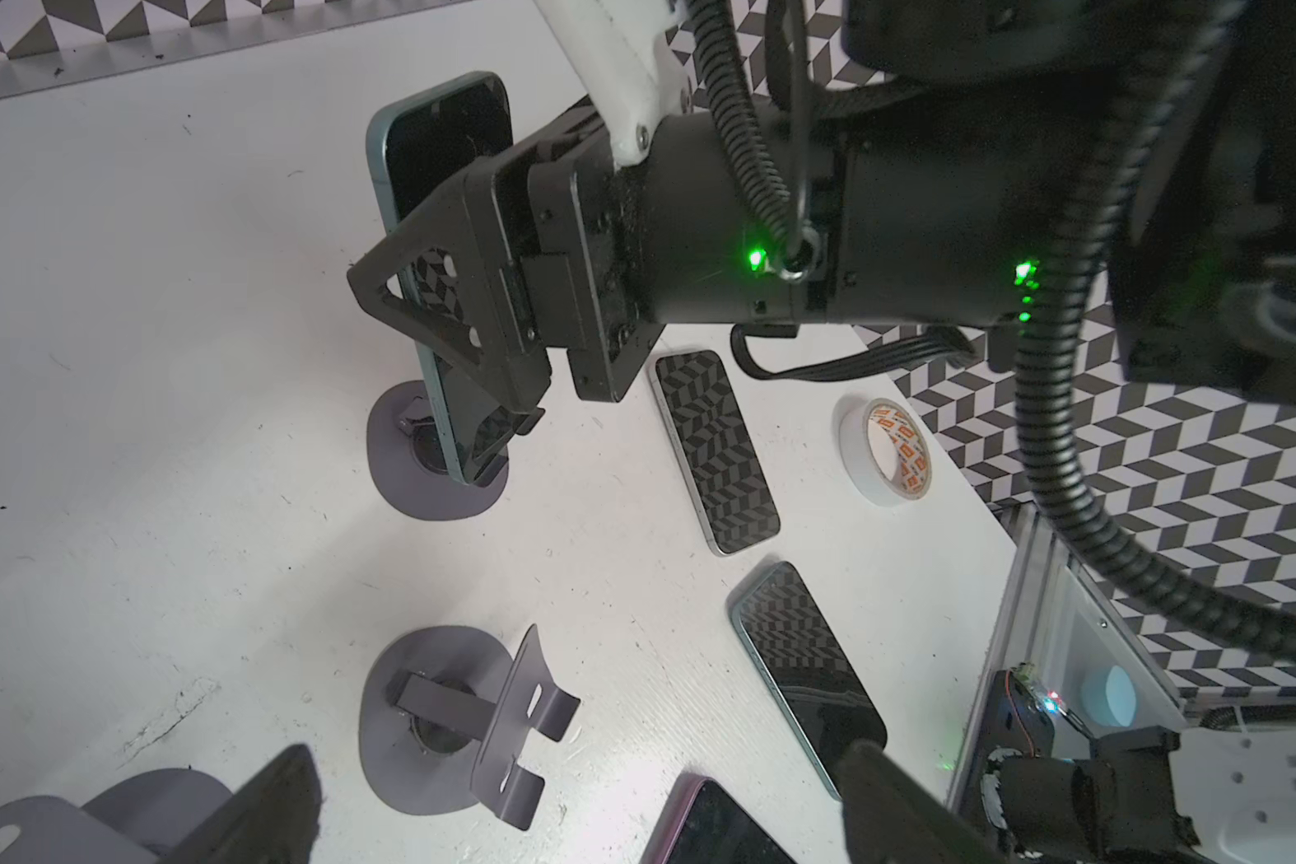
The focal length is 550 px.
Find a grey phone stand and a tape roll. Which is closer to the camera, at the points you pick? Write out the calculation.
Grey phone stand: at (431, 485), depth ≈ 32.1 cm
Tape roll: at (886, 451), depth ≈ 50.4 cm
Depths: 32.1 < 50.4
Answer: grey phone stand
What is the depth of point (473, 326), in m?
0.163
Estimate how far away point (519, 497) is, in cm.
34.3
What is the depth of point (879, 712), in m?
0.408
